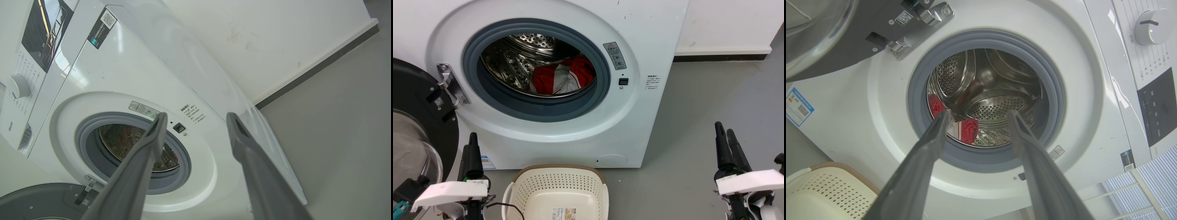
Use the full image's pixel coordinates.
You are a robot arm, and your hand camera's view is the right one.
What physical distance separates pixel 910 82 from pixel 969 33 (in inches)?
6.41

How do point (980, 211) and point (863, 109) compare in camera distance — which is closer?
point (863, 109)

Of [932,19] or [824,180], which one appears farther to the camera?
[824,180]

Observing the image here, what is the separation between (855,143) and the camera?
1.265 feet

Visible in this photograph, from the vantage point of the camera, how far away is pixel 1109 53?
257 mm

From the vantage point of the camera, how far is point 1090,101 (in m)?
0.303

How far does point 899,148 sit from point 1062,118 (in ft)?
1.355

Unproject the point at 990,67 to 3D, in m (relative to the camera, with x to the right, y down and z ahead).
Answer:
(0.042, -0.173, 0.681)

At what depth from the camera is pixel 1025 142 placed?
0.260 feet

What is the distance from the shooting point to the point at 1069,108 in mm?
317

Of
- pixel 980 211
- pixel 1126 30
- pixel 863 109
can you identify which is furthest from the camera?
pixel 980 211

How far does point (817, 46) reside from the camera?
18.8cm

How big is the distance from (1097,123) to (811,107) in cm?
66.4

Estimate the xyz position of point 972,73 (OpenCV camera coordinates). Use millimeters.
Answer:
(-39, -154, 700)

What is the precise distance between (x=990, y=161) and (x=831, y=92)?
0.418 m

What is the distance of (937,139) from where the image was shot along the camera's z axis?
0.288ft

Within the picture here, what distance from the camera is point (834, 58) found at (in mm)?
218
